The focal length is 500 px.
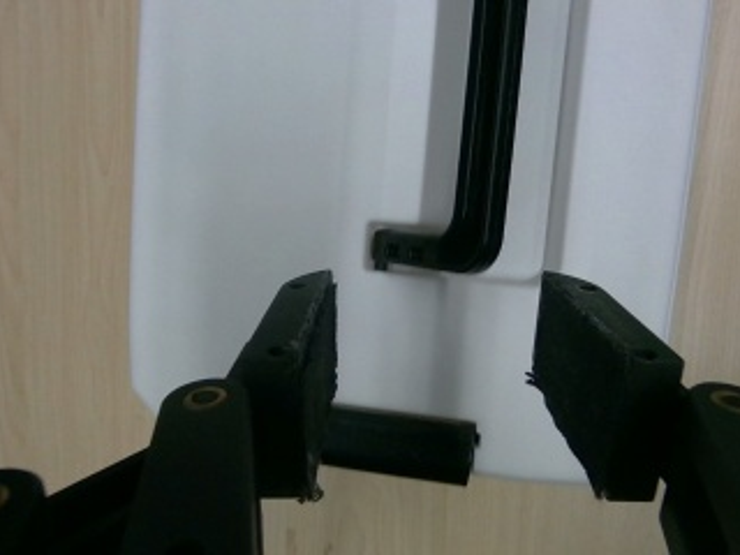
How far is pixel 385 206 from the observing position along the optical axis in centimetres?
15.6

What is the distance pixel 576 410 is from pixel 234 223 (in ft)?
0.404

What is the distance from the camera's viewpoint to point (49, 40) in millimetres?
337

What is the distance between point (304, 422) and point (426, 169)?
9.6cm

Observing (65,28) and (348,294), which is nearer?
(348,294)

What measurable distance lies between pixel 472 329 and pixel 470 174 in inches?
1.95

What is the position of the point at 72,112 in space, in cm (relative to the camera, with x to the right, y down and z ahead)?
(-19.5, -10.9, 33.8)

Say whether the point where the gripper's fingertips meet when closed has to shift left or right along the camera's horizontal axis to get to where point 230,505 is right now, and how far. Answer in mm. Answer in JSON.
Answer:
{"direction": "left", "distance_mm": 29}

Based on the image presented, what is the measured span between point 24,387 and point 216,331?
0.912ft

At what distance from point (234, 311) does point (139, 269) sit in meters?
0.038

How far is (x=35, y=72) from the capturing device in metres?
0.341

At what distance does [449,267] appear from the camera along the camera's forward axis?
13.5cm

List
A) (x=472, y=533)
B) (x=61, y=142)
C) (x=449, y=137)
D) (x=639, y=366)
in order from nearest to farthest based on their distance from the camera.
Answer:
1. (x=639, y=366)
2. (x=449, y=137)
3. (x=472, y=533)
4. (x=61, y=142)

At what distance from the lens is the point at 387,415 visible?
6.38 inches

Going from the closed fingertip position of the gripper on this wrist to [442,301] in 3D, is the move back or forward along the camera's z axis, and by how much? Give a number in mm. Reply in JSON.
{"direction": "forward", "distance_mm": 43}

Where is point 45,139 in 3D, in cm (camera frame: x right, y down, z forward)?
(-21.7, -9.2, 34.4)

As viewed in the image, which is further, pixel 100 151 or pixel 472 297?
pixel 100 151

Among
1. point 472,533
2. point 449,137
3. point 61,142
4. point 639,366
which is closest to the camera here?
point 639,366

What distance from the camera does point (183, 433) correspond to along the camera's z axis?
0.063m

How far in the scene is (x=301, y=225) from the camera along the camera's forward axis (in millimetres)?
164

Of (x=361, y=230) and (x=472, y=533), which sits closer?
(x=361, y=230)

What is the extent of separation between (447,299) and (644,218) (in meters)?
0.063

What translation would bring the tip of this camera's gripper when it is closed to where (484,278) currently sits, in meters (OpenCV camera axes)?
(0.020, -0.007, 0.040)

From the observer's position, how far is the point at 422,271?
0.511ft

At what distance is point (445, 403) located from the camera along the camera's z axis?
15.8cm

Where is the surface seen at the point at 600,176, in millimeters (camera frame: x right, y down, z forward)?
(69, -30, 146)

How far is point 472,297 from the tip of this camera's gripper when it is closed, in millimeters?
44
